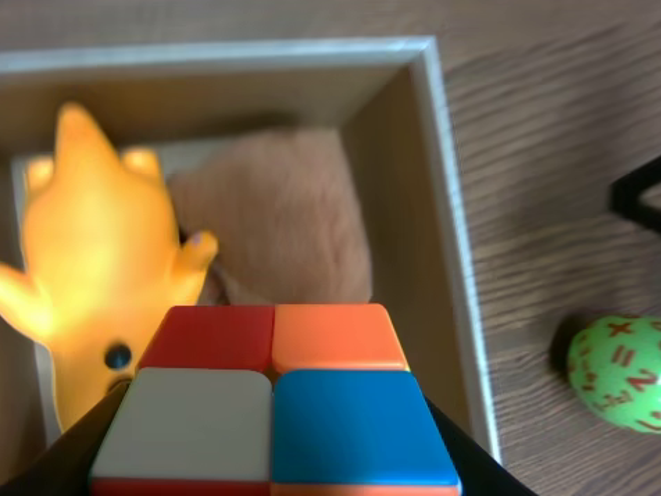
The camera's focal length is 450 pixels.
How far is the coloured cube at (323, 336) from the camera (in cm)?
9.3
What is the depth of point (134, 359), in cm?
17.5
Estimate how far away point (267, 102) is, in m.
0.197
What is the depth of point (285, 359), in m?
0.085
